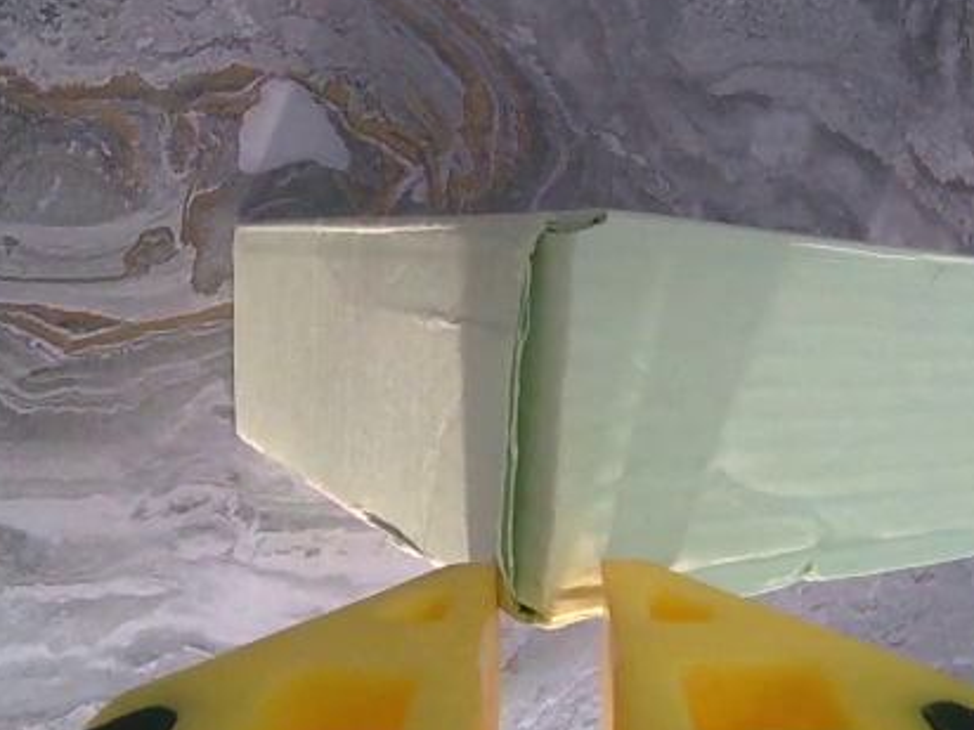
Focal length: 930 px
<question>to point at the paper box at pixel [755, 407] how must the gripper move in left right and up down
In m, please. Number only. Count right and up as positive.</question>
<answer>0.026, 0.008</answer>
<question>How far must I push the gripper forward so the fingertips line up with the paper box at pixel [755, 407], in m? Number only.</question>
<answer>0.025</answer>
